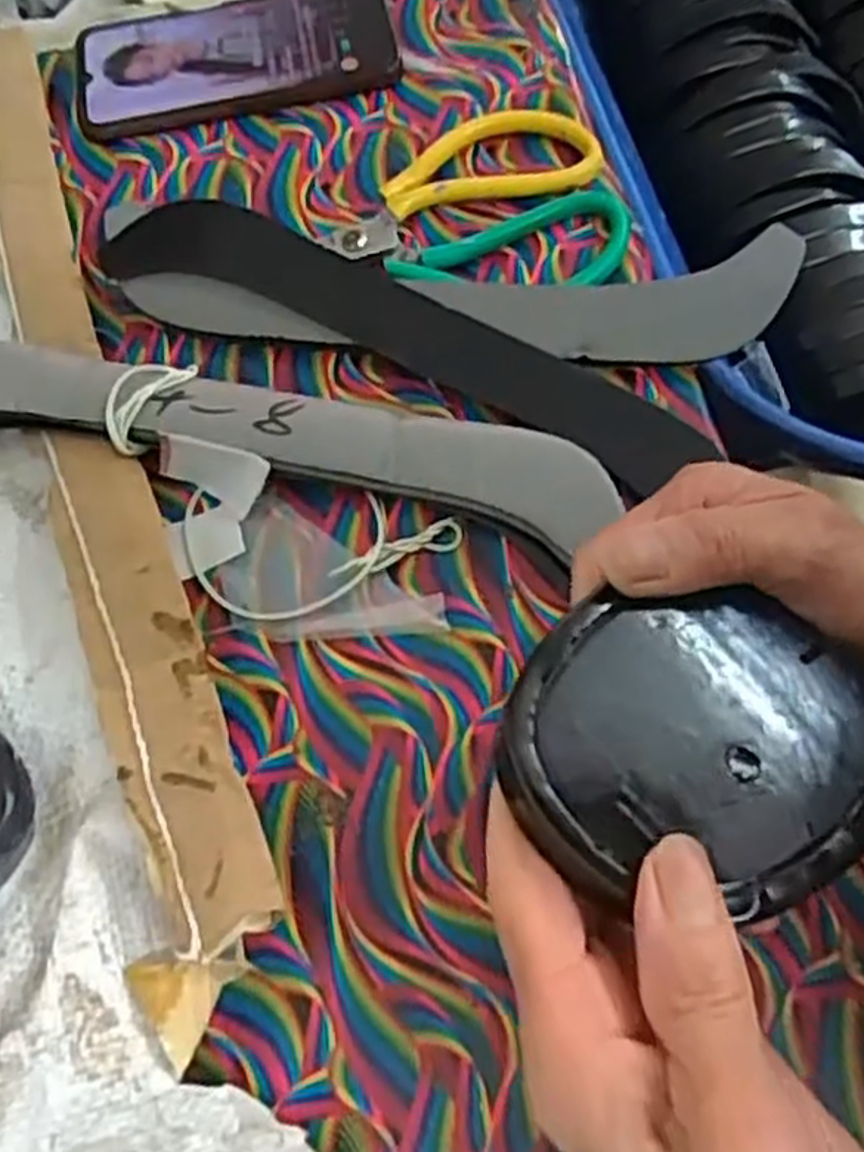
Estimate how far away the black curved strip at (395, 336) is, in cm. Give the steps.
Opposite edges: (129, 225), (704, 462)
Actual size ~ 25.8 cm
Size in pixels = sqrt((704 - 129)**2 + (462 - 225)**2) = 622 px
Focal length ~ 1000 px
Depth = focal length * actual size / size in pixels = 1000 * 25.8 / 622 = 41.5 cm
